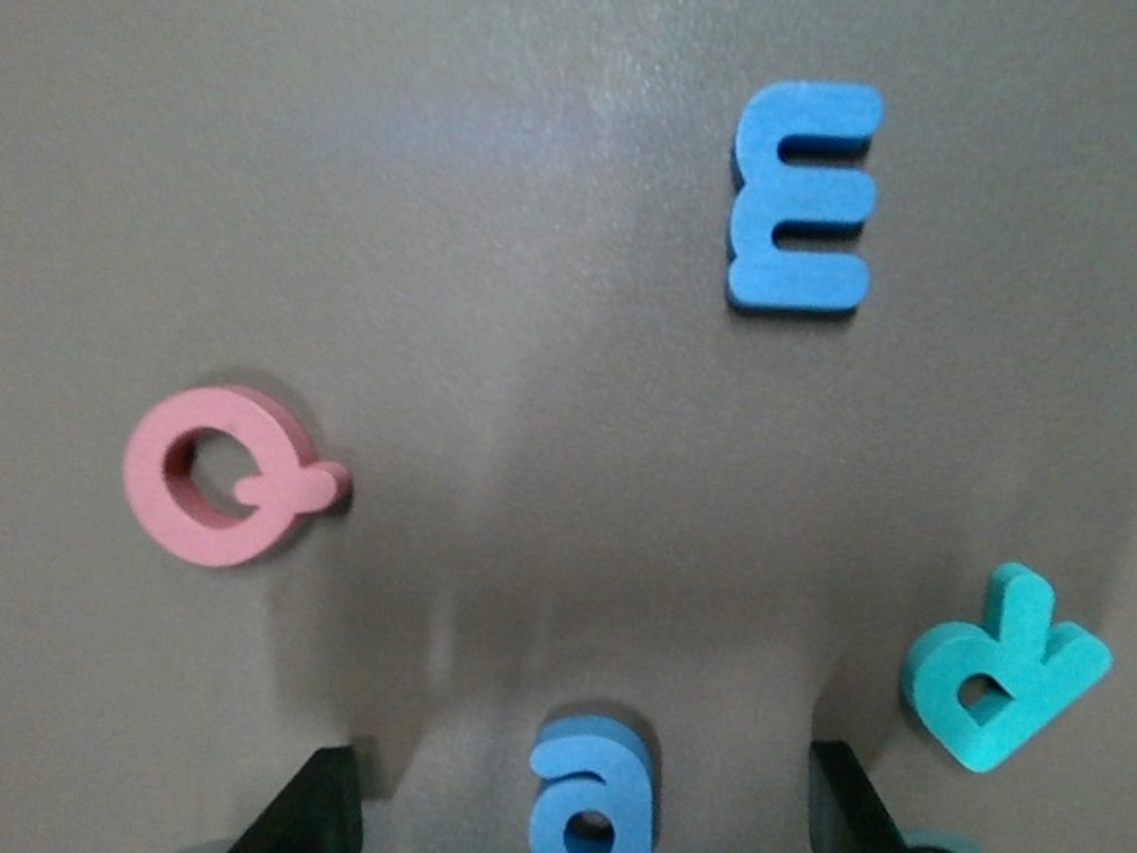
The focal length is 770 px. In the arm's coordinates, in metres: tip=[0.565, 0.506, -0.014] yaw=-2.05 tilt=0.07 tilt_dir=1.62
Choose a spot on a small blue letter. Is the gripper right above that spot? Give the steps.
Small blue letter: pixel (595, 804)
Going straight down, the gripper lands at: (585, 755)
Error right in the image ≈ 0.005 m
Error up in the image ≈ 0.004 m
Image right, in the arm's axes = (cos(yaw), sin(yaw)) = (cos(-2.05), sin(-2.05)) = (-0.461, -0.887)
Image up, in the arm's axes = (-sin(yaw), cos(yaw)) = (0.887, -0.461)
Move = error right × image right + error up × image up = 0.005 × (-0.461, -0.887) + 0.004 × (0.887, -0.461) = (0.001, -0.006) m
Target = tip + move = (0.565, 0.506) + (0.001, -0.006) = (0.566, 0.500) m
Length of the move = √(0.001² + (-0.006)²) = 0.006 m
Lined up (within 0.02 m)? 0.006 < 0.02, so yes
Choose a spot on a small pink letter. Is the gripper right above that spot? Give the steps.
Small pink letter: pixel (297, 484)
Going straight down, the gripper lands at: (585, 755)
Error right in the image ≈ -0.047 m
Error up in the image ≈ 0.062 m
Image right, in the arm's axes = (cos(yaw), sin(yaw)) = (cos(-2.05), sin(-2.05)) = (-0.461, -0.887)
Image up, in the arm's axes = (-sin(yaw), cos(yaw)) = (0.887, -0.461)
Move = error right × image right + error up × image up = -0.047 × (-0.461, -0.887) + 0.062 × (0.887, -0.461) = (0.077, 0.013) m
Target = tip + move = (0.565, 0.506) + (0.077, 0.013) = (0.642, 0.519) m
Length of the move = √(0.077² + 0.013²) = 0.078 m
Lined up (within 0.02 m)? 0.078 ≥ 0.02, so no
